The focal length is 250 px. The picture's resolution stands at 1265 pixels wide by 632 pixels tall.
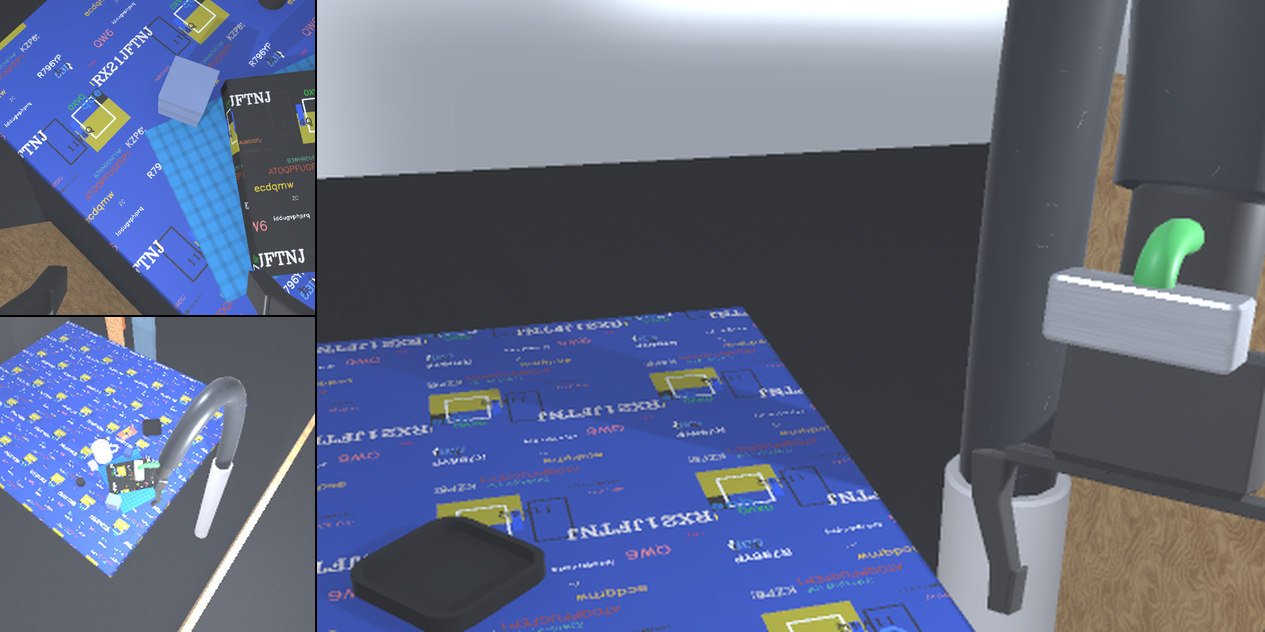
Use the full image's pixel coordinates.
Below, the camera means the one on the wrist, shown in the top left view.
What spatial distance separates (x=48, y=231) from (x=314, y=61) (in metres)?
1.011

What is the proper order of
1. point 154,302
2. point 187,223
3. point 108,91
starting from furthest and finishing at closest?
point 154,302
point 108,91
point 187,223

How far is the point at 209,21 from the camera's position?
12.70 inches

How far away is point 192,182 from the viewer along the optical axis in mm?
284

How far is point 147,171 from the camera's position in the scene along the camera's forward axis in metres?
0.287

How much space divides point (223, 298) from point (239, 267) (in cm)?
3.6

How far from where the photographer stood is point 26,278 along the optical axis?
2.107ft

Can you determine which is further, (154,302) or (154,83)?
(154,302)

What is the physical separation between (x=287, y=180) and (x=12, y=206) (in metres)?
1.169

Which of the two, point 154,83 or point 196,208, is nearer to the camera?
point 196,208

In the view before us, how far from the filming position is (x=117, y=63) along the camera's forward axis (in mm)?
311

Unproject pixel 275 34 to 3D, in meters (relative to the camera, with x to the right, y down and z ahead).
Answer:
(0.148, -0.154, 0.319)

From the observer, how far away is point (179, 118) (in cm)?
28.9

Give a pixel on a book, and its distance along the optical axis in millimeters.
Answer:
[292,170], 263 millimeters

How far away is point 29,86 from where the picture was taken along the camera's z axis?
0.305m

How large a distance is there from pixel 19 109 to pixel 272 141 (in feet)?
0.964

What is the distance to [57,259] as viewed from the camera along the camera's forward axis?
0.859 meters

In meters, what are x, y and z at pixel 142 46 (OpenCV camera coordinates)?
(-0.020, -0.141, 0.316)

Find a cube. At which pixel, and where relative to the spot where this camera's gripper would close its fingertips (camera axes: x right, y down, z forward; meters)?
(186, 90), offset (0.029, -0.133, 0.118)
